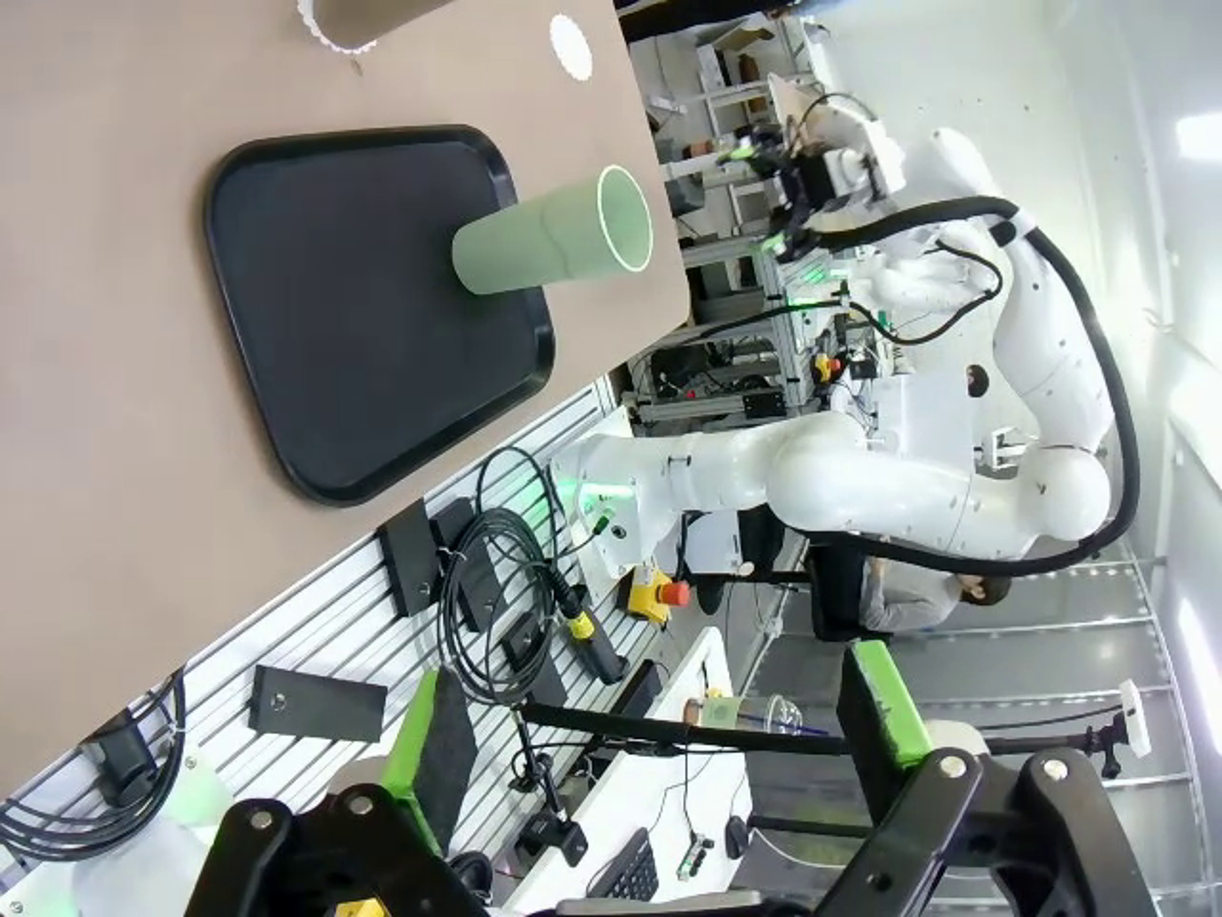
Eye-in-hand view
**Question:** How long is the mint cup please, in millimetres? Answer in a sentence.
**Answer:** I make the mint cup about 175 mm.

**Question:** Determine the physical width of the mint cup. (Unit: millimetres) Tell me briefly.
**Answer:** Somewhere near 72 mm.

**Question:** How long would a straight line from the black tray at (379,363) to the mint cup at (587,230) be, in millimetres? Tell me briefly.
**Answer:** Approximately 188 mm.

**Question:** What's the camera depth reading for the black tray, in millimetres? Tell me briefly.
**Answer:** Roughly 506 mm from the viewpoint.

